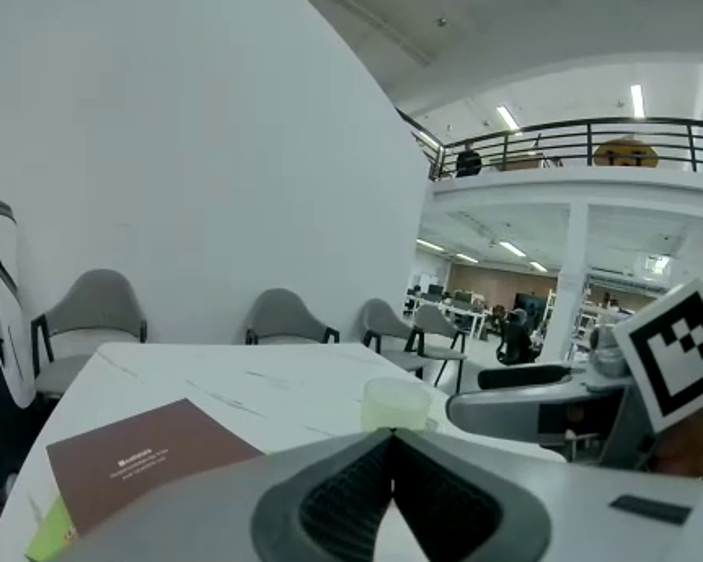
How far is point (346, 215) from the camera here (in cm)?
164.5

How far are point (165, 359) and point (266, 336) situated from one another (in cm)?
87.5

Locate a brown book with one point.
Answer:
(141, 460)

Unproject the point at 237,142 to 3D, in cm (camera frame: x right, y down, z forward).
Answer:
(-62.3, -74.8, 122.3)

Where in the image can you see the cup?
[395,403]

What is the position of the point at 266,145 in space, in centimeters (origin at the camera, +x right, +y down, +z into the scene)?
(-48.7, -76.2, 130.8)

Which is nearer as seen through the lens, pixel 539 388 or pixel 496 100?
pixel 539 388

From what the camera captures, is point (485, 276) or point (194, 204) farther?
point (485, 276)

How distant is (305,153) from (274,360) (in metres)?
1.306

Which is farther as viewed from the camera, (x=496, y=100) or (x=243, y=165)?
(x=496, y=100)

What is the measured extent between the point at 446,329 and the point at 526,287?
4786 millimetres

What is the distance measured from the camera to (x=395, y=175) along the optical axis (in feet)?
5.976

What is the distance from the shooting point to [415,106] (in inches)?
218.30

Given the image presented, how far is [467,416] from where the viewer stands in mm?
131

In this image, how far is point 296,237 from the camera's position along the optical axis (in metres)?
1.477

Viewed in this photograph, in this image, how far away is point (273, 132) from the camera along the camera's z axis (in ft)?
4.310

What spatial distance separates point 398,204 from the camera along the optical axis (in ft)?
6.152

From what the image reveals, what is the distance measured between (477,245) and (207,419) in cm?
611.5

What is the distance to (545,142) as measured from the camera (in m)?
3.199
